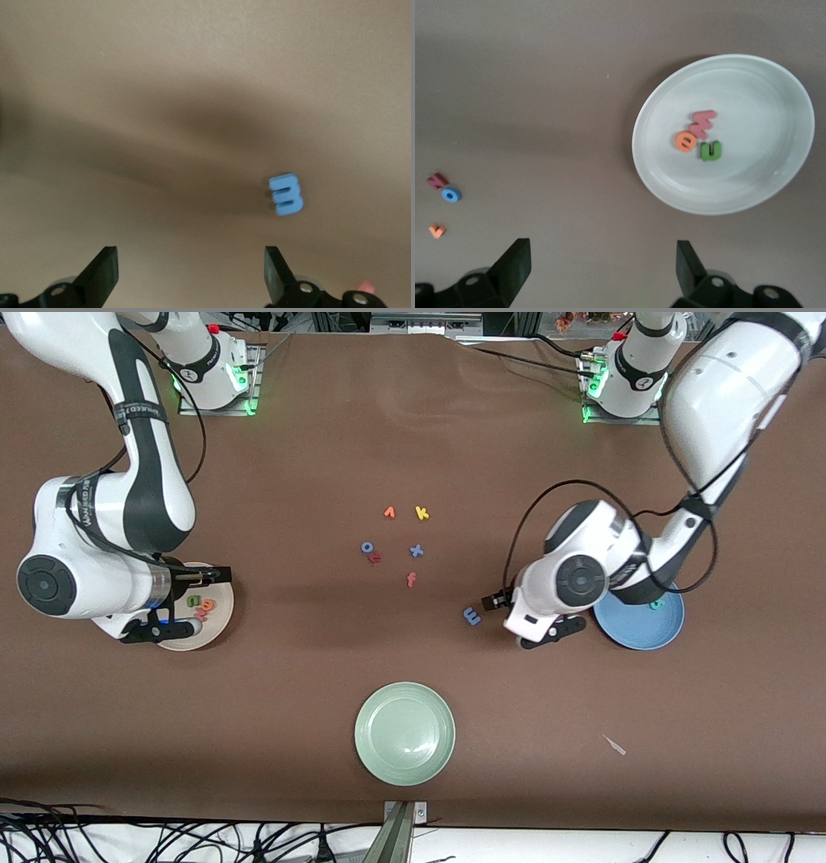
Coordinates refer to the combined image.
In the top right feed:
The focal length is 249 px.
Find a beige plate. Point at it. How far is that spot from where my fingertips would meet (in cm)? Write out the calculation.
Where the fingertips would meet: at (605, 245), depth ~ 16.4 cm
Beige plate: at (761, 103), depth ~ 27.6 cm
Forward = object depth - fingertip depth = 27.6 - 16.4 = 11.2 cm
Right of the fingertips ~ 16.6 cm
Down from the fingertips ~ -11.7 cm
Total distance = sqrt(forward**2 + right**2 + down**2) = sqrt(11.2**2 + 16.6**2 + (-11.7)**2) = 23.2 cm
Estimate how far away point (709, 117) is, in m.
0.285
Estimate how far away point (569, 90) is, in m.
0.297
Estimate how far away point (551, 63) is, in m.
0.285
